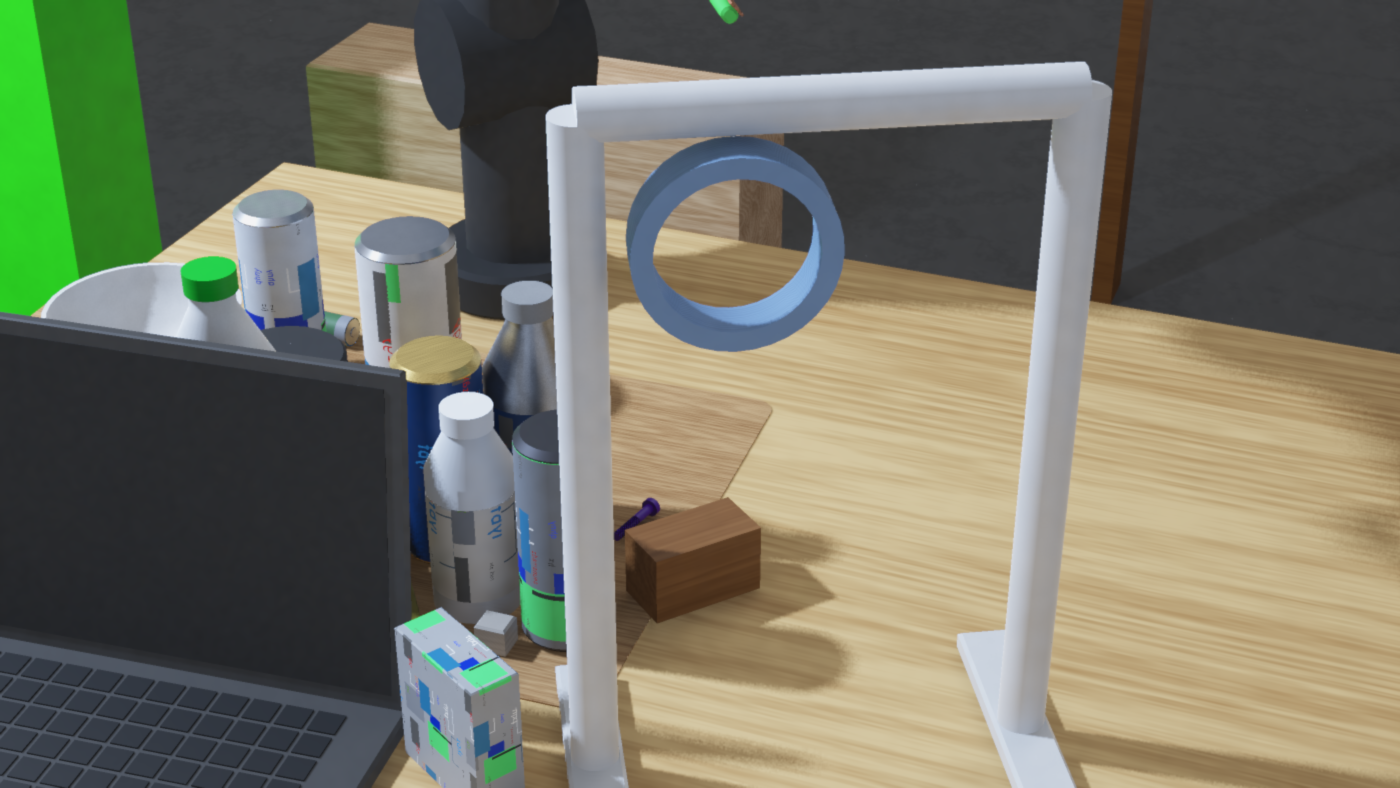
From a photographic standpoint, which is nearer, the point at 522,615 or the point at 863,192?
the point at 522,615

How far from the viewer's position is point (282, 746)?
110.0 cm

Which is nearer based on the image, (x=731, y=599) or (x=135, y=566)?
(x=135, y=566)

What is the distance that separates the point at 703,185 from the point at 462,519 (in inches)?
13.33

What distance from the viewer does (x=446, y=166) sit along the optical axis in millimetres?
2835

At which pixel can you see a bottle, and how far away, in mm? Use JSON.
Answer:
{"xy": [471, 513], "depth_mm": 1173}

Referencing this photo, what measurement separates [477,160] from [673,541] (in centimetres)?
41.1

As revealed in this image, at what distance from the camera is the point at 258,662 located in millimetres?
1140

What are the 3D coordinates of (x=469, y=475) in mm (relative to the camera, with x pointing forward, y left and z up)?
(1165, 128, -45)

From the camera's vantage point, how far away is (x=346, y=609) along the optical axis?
111.1 centimetres

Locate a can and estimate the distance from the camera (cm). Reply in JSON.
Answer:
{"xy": [279, 260], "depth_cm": 138.1}

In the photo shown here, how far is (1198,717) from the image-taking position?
1.141 meters

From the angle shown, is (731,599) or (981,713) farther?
(731,599)

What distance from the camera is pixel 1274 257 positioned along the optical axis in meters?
3.698

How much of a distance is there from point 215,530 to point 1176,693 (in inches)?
20.95

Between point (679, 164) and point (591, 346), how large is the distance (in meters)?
0.097

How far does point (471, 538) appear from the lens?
1.182 meters

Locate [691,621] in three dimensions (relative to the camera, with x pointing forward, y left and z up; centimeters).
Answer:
(121.6, 0.5, -13.2)

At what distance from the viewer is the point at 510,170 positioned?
58.87 inches
